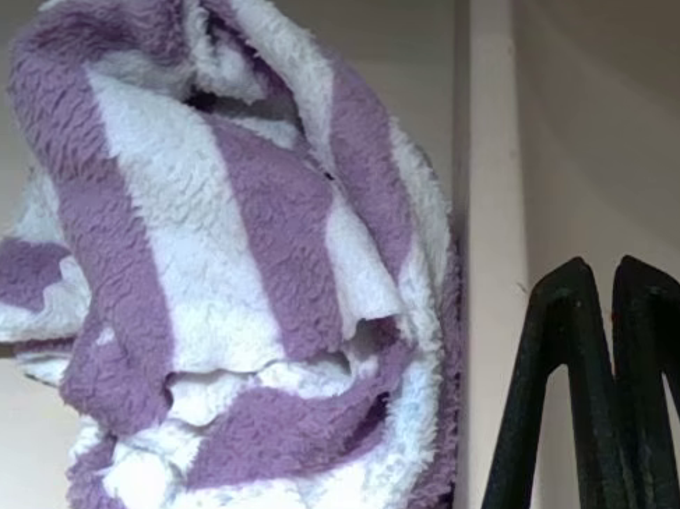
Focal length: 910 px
> Where along the depth axis is the surface at column 225, row 448, counting from the camera in centimeters? Use a full sentence.
The surface at column 225, row 448 appears at a camera distance of 21.4 centimetres.
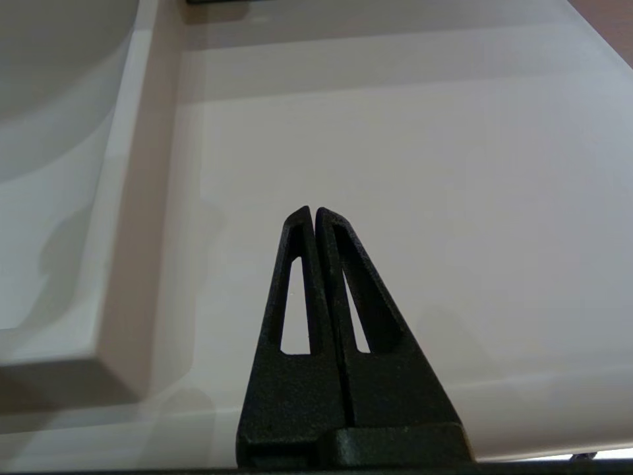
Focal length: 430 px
> Where along the depth axis is the surface at column 399, row 45, counting from the camera in centimeters? Use a full sentence.
The surface at column 399, row 45 appears at a camera distance of 38.8 centimetres.
